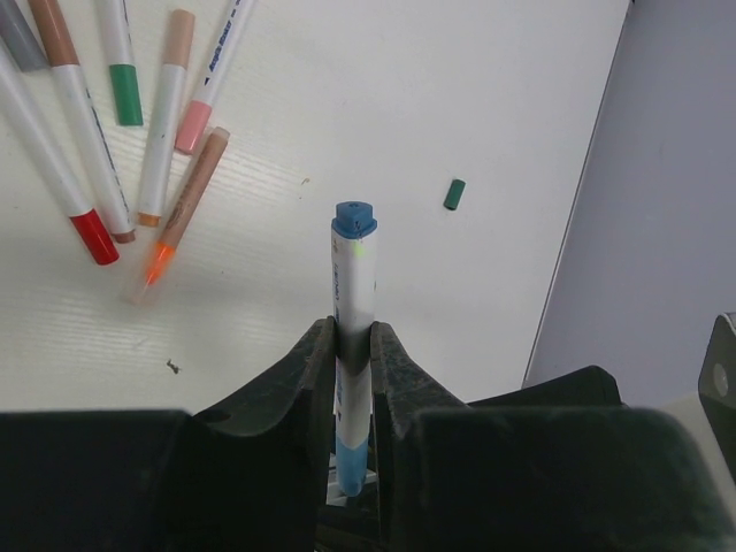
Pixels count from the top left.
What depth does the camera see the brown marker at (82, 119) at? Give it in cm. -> 22.7 centimetres or so.
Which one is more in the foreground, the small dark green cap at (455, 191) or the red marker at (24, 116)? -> It looks like the red marker is nearer.
